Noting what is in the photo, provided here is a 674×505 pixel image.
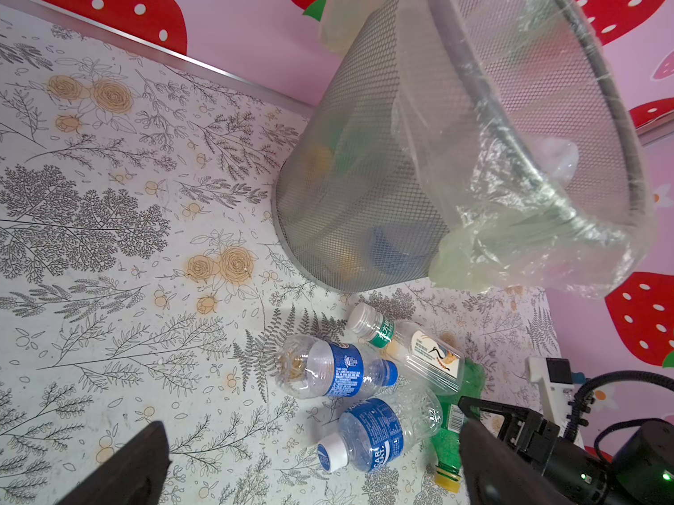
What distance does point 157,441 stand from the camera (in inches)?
3.15

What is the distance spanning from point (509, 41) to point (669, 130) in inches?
22.69

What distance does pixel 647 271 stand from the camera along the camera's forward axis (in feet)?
2.147

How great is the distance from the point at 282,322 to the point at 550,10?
400 mm

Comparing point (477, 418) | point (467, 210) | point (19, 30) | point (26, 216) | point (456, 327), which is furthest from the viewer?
point (456, 327)

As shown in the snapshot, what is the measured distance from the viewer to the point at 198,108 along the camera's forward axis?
37.8cm

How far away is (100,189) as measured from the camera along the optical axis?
0.293 metres

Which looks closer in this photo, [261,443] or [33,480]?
[33,480]

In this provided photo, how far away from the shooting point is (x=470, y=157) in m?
0.162

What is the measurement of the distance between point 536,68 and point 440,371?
33.4 centimetres

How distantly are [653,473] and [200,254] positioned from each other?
0.492 m

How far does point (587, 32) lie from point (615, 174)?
129mm

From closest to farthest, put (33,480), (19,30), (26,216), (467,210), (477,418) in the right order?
(467,210), (33,480), (26,216), (19,30), (477,418)

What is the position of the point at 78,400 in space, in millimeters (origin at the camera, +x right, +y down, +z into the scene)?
(-224, 120, 239)

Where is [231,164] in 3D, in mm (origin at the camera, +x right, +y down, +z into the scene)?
(-138, -105, 381)

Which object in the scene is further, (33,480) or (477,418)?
(477,418)

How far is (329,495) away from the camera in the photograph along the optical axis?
0.333 metres

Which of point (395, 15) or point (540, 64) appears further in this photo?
point (540, 64)

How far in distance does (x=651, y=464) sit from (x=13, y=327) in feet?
1.923

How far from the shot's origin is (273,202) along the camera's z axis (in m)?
0.395

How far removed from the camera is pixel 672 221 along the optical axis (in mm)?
638

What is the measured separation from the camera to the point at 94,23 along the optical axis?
0.352 metres

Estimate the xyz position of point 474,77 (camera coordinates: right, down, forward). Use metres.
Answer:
(0.065, -0.078, 0.152)
